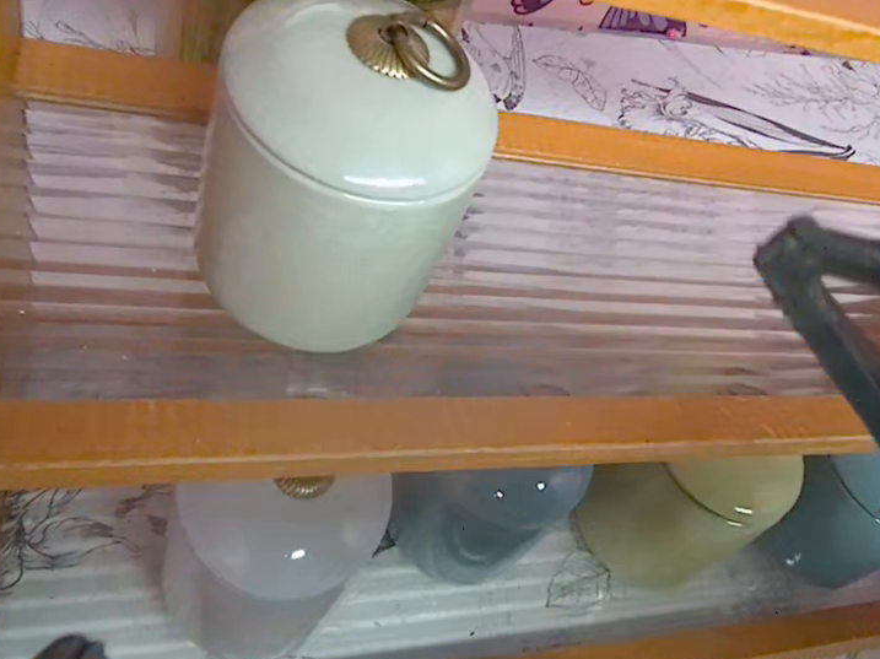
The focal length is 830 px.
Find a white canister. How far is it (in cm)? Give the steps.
Pixel: (355, 115)
Endpoints: (208, 148), (472, 191)
Apparent size = √((472 - 208)² + (191 - 148)²) = 267 px
Real size ≈ 6.8 cm
Depth = focal length · real size / apparent size = 830 · 6.8 / 267 = 21.1 cm
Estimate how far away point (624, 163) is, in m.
0.36
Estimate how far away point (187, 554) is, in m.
0.27
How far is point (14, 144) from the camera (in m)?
0.25
